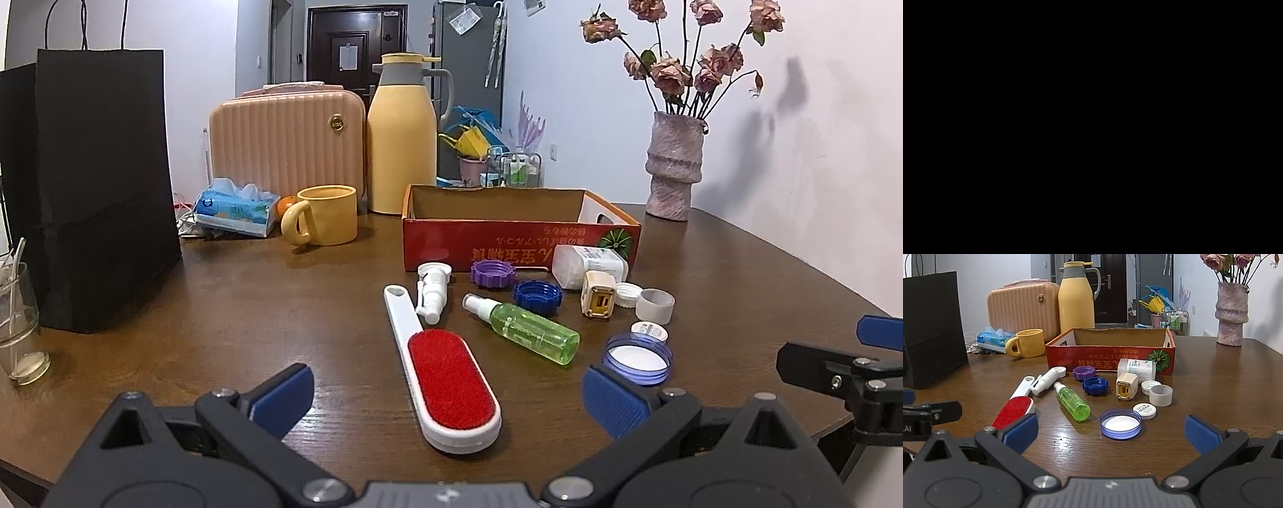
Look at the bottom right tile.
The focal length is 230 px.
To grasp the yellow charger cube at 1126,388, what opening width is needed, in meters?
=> Close to 0.044 m.
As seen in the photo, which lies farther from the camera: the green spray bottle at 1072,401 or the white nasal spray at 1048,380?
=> The white nasal spray, by depth.
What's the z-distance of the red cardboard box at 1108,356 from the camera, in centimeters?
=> It's roughly 55.1 cm from the lens.
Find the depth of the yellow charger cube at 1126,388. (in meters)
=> Close to 0.435 m.
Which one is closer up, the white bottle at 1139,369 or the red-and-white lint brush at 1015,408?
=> I'd say the red-and-white lint brush.
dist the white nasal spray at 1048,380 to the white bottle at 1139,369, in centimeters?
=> Approximately 20.2 cm.
